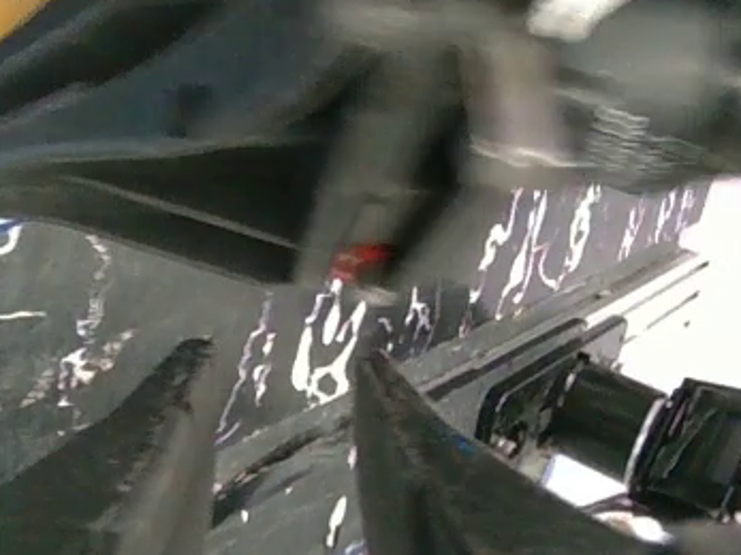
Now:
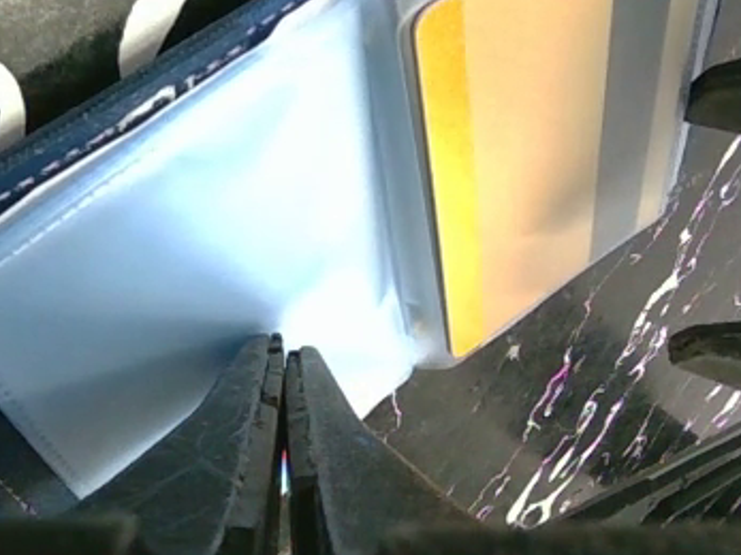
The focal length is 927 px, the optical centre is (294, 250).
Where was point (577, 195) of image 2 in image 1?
hidden
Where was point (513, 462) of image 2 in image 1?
[267, 317]
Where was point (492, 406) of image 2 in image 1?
hidden
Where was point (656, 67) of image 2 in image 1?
out of view
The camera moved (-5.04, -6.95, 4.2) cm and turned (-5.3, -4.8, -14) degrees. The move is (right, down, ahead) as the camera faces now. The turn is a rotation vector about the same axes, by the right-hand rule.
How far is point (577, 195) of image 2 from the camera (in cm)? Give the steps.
Match in image 1: hidden, so can't triangulate
Depth ≈ 16.5 cm
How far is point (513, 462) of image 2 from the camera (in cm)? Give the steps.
Match in image 1: (267, 317)
Lens distortion: small
Without the rotation = (267, 317) rotated by (5.3, 4.8, 14) degrees = (339, 233)
Parallax in y = 233 − 462 = -229 px
Pixels from centre = 233 − 250 = -17 px
Depth = (focal length × move down − pixels from centre × move ahead) / parallax = (927 × (-6.95) − (-17) × 4.2) / (-229) = (-6442.65 − (-71.4)) / (-229) = -6371.25 / (-229) = 27.8 cm
